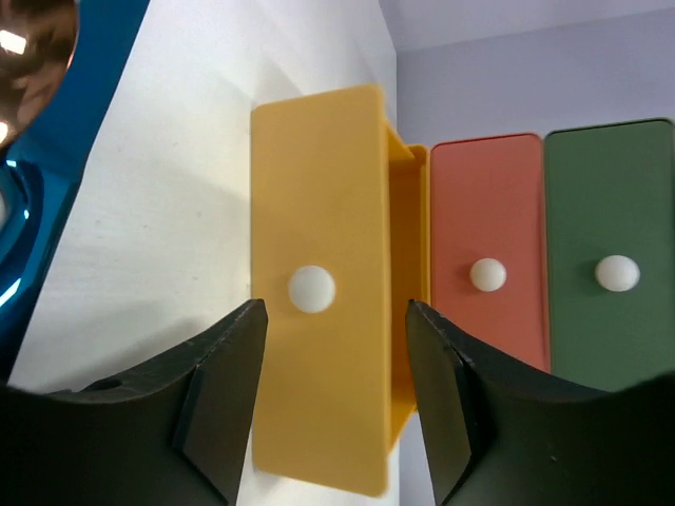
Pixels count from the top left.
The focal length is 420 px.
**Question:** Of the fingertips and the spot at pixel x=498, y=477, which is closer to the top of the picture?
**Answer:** The fingertips.

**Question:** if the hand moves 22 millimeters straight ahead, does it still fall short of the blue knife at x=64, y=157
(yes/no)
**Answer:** No.

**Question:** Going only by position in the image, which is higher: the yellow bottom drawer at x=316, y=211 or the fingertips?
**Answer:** The yellow bottom drawer at x=316, y=211.

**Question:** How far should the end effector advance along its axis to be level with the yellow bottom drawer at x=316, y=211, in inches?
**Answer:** 2.2 inches.

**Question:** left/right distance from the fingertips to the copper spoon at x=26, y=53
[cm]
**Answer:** 6.3 centimeters to the left.

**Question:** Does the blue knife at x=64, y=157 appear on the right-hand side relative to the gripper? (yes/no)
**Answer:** No.

